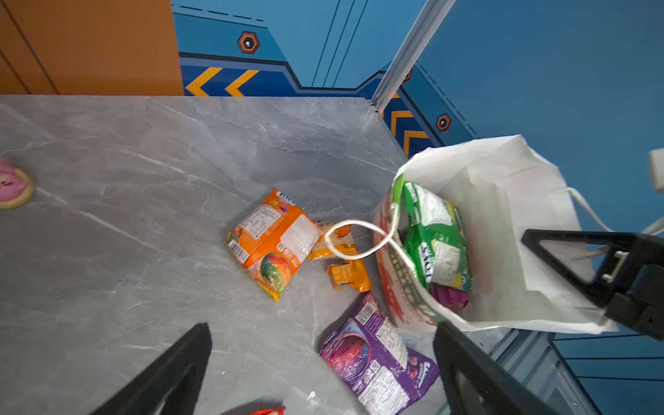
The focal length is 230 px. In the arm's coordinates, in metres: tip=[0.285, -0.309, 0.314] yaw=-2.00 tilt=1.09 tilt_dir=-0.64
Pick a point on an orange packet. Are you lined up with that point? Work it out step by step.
Orange packet: at (274, 244)
Going straight down, the gripper lands at: (241, 361)
Error right in the picture ≈ 0.019 m
Error up in the picture ≈ 0.149 m
Picture right, in the arm's axes = (cos(yaw), sin(yaw)) = (cos(-2.00), sin(-2.00)) = (-0.416, -0.909)
Picture up, in the arm's axes = (-sin(yaw), cos(yaw)) = (0.909, -0.416)
Move = error right · picture right + error up · picture up = 0.019 · (-0.416, -0.909) + 0.149 · (0.909, -0.416) = (0.128, -0.079) m
New position = tip + move = (0.285, -0.309) + (0.128, -0.079) = (0.413, -0.388) m
Distance to move = √(0.128² + (-0.079)²) = 0.150 m
Lined up (within 0.02 m)? 0.150 ≥ 0.02, so no
